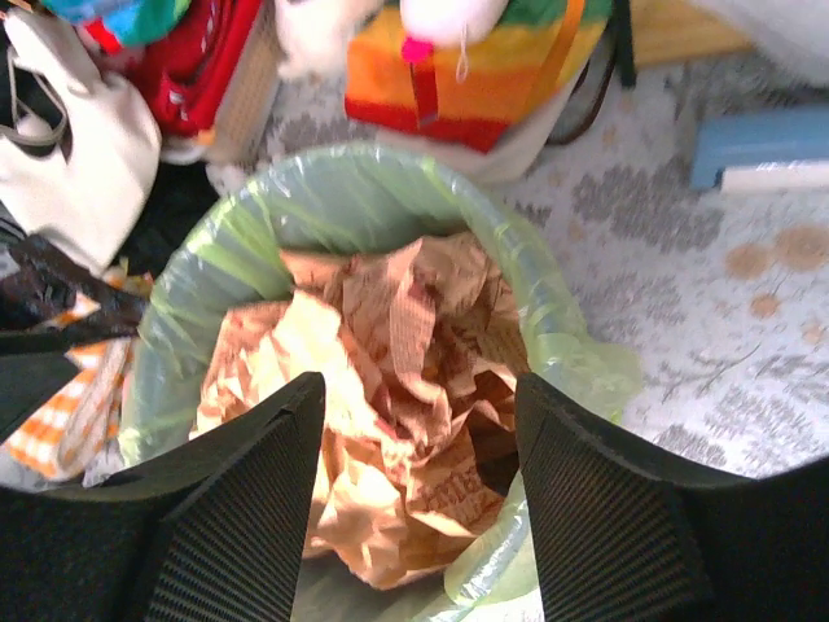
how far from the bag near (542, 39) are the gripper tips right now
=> The fingertips are 0.44 m from the bag near (542, 39).
